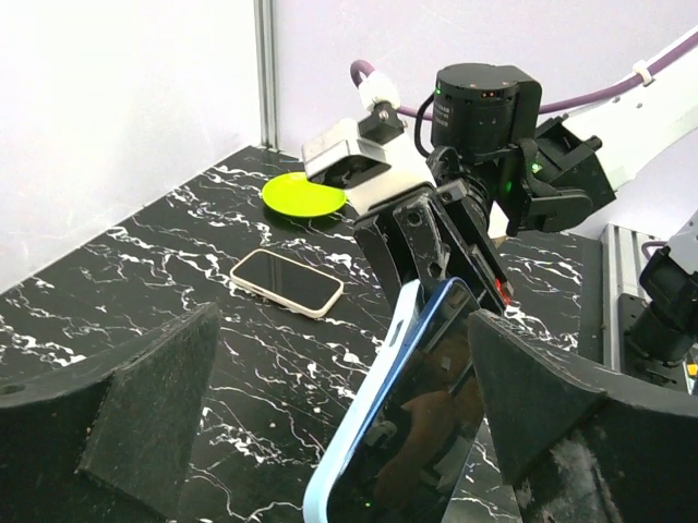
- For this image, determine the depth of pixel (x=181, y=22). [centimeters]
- About 67 centimeters from the camera.
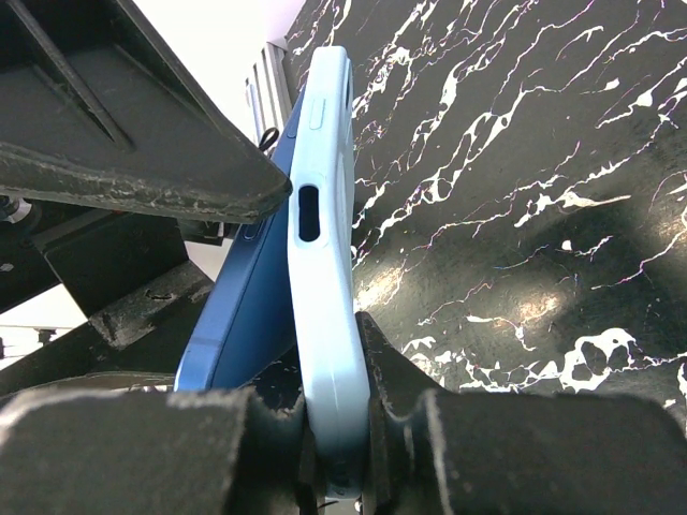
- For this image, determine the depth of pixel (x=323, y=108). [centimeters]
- About 13 centimeters from the camera.
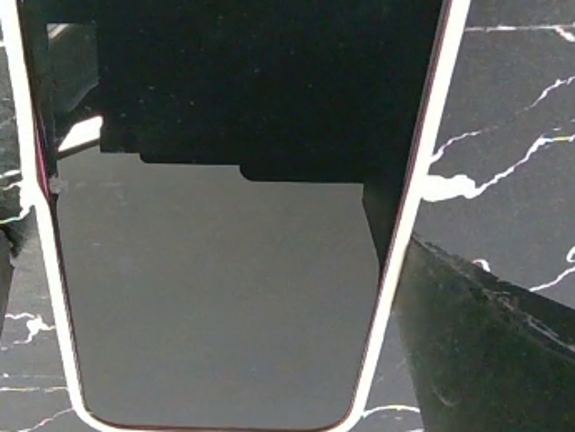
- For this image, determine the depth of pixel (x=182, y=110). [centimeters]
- About 12 centimeters from the camera.
